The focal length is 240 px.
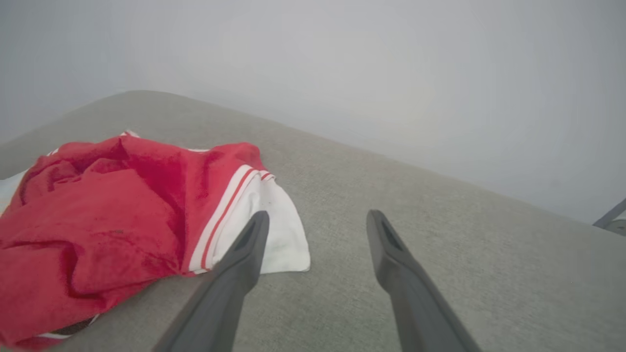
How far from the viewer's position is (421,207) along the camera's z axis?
0.911ft

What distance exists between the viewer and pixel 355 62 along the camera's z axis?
0.433m

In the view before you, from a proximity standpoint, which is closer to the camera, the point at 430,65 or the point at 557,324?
the point at 557,324

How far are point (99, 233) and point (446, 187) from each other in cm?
35.5

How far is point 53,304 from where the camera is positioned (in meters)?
0.144

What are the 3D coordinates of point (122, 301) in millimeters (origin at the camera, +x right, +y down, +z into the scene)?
(-139, 92, 173)

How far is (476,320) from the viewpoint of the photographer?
7.35 inches

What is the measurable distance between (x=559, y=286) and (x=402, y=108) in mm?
331

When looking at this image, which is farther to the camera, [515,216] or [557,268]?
[515,216]

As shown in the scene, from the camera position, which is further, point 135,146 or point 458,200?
point 458,200

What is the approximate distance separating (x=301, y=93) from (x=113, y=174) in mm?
380

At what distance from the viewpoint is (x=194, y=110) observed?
1.482 ft

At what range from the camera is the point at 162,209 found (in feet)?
0.662

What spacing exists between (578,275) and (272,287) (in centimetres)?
29.3

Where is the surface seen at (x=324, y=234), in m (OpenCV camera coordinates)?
(0.012, 0.058, 0.239)

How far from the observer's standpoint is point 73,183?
20.9 cm

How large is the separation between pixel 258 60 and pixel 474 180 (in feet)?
1.637

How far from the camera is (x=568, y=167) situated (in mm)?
385

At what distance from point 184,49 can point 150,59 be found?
0.500ft

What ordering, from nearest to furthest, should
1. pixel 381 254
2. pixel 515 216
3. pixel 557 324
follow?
pixel 381 254
pixel 557 324
pixel 515 216

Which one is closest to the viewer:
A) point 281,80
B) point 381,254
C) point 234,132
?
point 381,254

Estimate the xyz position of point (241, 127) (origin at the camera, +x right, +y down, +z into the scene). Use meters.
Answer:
(-0.116, -0.079, 0.401)

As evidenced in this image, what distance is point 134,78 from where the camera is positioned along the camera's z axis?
0.731 meters
